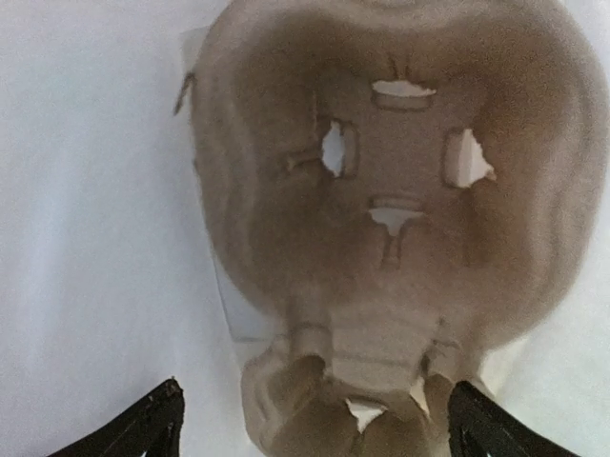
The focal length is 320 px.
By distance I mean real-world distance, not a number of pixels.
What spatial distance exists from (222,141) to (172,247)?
0.179ft

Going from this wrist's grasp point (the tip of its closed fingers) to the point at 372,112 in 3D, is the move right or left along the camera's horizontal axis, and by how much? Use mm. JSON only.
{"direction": "right", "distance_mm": 21}

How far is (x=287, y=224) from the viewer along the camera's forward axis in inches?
5.10

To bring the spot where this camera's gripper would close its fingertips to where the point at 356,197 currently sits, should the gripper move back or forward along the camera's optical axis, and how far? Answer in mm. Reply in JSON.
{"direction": "forward", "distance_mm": 31}

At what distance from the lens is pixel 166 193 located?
0.126 metres

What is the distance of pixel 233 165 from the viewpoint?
0.121 meters

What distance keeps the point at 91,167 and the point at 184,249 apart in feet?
0.193

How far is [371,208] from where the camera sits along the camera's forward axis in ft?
0.409

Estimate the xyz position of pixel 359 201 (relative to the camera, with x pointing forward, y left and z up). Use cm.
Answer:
(12.5, -1.8, 1.4)

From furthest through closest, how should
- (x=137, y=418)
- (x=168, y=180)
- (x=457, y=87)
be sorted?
(x=168, y=180), (x=457, y=87), (x=137, y=418)

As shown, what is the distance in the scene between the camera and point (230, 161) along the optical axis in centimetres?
12.0

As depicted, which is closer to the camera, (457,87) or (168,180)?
(457,87)

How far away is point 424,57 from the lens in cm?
9.6

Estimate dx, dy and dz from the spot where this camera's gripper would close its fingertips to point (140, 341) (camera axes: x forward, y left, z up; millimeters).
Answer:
(67, 101, -7)

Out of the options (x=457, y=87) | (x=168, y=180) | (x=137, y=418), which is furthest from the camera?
(x=168, y=180)

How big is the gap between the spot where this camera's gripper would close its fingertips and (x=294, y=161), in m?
0.087

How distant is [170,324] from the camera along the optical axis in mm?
156

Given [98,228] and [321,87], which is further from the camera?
[98,228]

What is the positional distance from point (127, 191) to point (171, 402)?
90 mm

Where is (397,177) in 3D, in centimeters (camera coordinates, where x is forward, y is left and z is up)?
(12.0, -3.3, 2.3)

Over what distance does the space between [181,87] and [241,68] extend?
0.98 inches

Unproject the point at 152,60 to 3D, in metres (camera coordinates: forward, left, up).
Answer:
(0.102, 0.063, 0.069)

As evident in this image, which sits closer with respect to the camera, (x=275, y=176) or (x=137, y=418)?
(x=137, y=418)

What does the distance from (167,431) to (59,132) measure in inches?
5.22

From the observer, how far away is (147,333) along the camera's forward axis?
158 mm

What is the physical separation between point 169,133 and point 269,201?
50mm

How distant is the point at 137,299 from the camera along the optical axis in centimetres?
14.9
